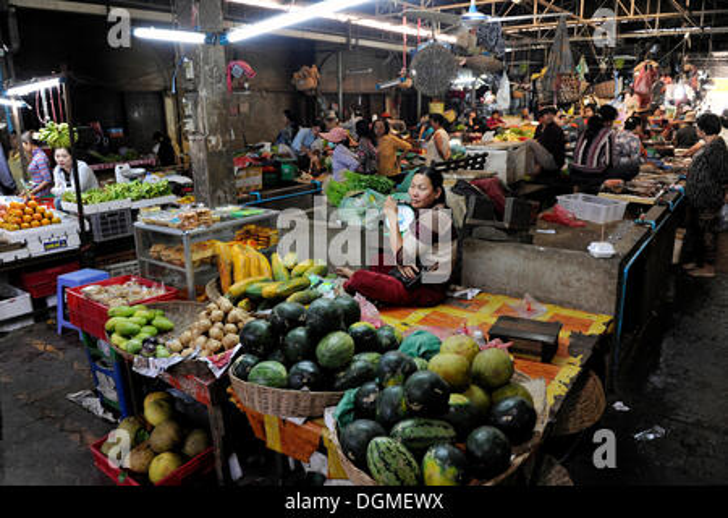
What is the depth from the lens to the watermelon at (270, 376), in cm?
222.9
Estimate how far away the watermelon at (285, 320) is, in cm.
244.5
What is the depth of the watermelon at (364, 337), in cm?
236.7
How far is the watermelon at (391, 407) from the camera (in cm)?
184.4
